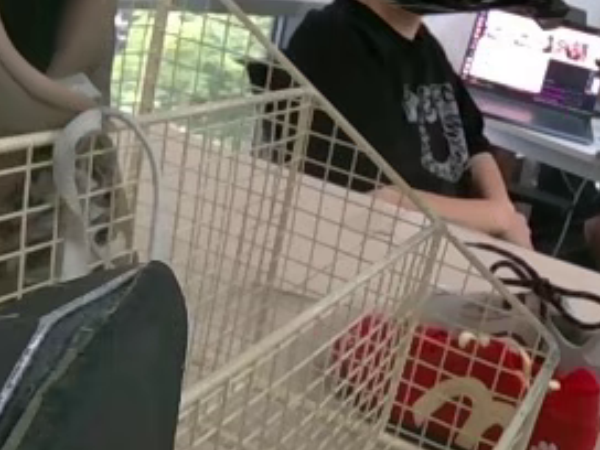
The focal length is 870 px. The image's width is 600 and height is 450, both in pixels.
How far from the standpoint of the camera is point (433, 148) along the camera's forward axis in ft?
4.212

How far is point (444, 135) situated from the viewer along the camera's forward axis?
1303 millimetres

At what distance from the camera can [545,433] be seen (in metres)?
0.425

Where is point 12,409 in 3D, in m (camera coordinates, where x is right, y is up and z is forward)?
(-0.020, -0.013, 0.065)

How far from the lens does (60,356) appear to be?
71 millimetres

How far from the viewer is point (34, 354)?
7.1cm

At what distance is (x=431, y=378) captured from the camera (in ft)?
1.504

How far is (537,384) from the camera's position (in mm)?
376

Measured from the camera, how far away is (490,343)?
454 mm

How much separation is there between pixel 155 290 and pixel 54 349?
2.1 cm

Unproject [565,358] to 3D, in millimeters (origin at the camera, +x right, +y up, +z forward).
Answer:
(151, -76, 491)

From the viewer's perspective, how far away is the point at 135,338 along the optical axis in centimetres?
8.4

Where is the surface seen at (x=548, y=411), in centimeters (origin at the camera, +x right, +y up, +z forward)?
(12.2, -9.2, 42.5)
